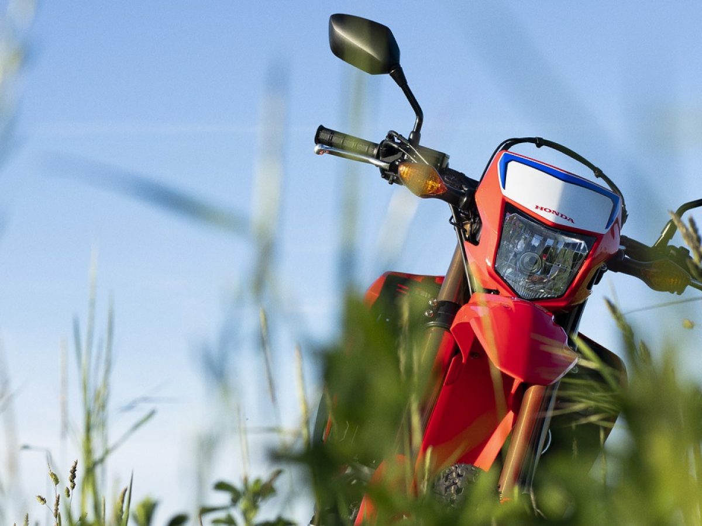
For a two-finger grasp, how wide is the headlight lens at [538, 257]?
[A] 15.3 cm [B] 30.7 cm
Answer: [A]
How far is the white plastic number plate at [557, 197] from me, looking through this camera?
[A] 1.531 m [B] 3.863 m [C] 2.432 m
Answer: [C]
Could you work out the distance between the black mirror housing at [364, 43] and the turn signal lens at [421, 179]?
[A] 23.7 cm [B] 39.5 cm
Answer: [B]
